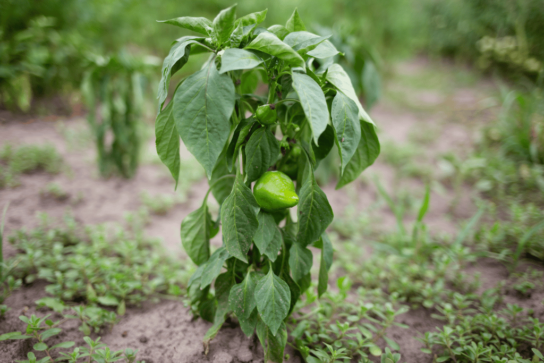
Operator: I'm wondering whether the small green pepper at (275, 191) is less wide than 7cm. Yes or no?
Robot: Yes
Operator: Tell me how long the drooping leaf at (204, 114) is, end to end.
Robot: 12.7cm
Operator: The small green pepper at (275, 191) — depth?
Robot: 37.7cm
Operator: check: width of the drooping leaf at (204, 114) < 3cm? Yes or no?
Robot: No
